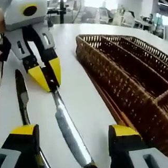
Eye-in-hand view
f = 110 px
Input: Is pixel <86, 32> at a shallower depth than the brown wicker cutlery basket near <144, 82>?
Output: No.
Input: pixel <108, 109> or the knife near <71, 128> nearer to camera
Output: It's the knife near <71, 128>.
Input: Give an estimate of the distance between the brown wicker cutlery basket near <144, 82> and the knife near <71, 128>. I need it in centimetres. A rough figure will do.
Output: Just about 17 cm.
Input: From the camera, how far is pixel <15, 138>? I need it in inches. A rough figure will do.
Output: Its depth is about 3 in.
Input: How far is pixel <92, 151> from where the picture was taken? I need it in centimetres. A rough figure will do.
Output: 11 cm.
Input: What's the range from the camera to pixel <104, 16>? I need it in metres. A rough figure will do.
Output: It's about 3.23 m away.
